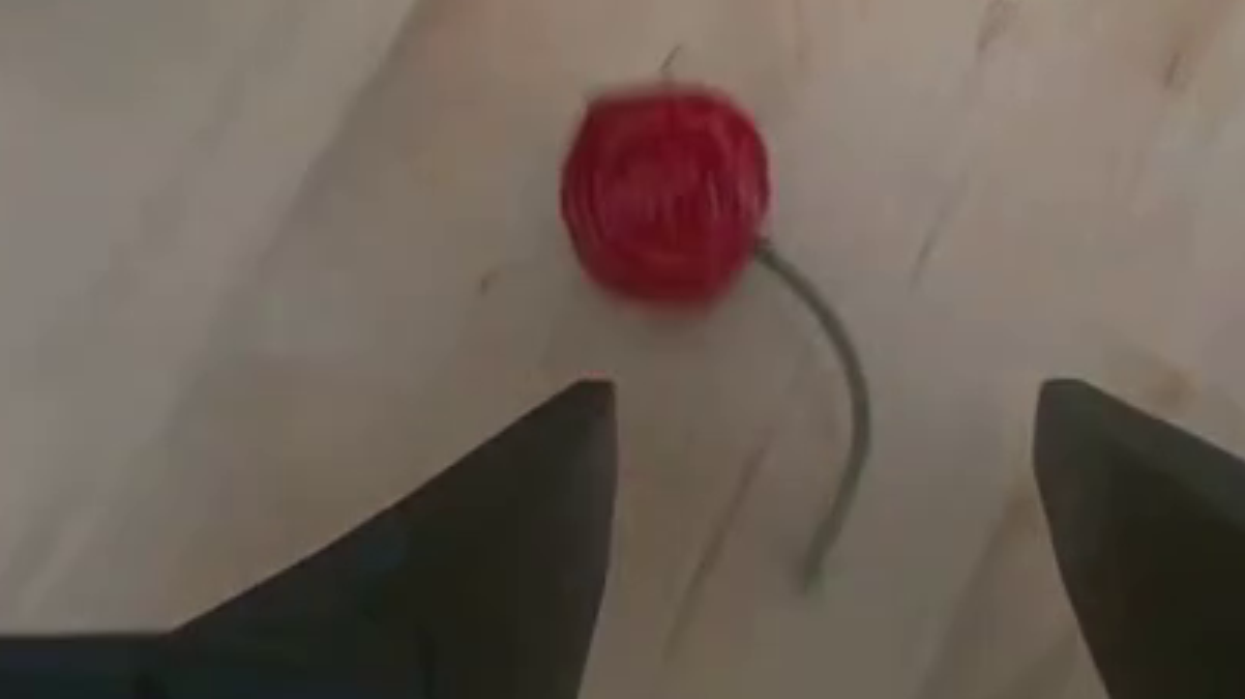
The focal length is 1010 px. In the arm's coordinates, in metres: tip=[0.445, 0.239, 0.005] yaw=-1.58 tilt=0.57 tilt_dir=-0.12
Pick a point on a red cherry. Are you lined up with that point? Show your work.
Red cherry: at (665, 191)
Going straight down, the gripper lands at: (828, 414)
Error right in the picture ≈ -0.019 m
Error up in the picture ≈ 0.024 m
Picture right, in the arm's axes = (cos(yaw), sin(yaw)) = (cos(-1.58), sin(-1.58)) = (-0.009, -1.000)
Picture up, in the arm's axes = (-sin(yaw), cos(yaw)) = (1.000, -0.009)
Move = error right · picture right + error up · picture up = -0.019 · (-0.009, -1.000) + 0.024 · (1.000, -0.009) = (0.024, 0.019) m
Target = tip + move = (0.445, 0.239) + (0.024, 0.019) = (0.469, 0.258) m
Length of the move = √(0.024² + 0.019²) = 0.031 m
Lined up (within 0.02 m)? 0.031 ≥ 0.02, so no
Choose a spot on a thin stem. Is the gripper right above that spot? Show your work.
Thin stem: at (861, 405)
Going straight down, the gripper lands at: (828, 414)
Error right in the picture ≈ 0.004 m
Error up in the picture ≈ 0.001 m
Picture right, in the arm's axes = (cos(yaw), sin(yaw)) = (cos(-1.58), sin(-1.58)) = (-0.009, -1.000)
Picture up, in the arm's axes = (-sin(yaw), cos(yaw)) = (1.000, -0.009)
Move = error right · picture right + error up · picture up = 0.004 · (-0.009, -1.000) + 0.001 · (1.000, -0.009) = (0.001, -0.004) m
Target = tip + move = (0.445, 0.239) + (0.001, -0.004) = (0.446, 0.235) m
Length of the move = √(0.001² + (-0.004)²) = 0.004 m
Lined up (within 0.02 m)? 0.004 < 0.02, so yes
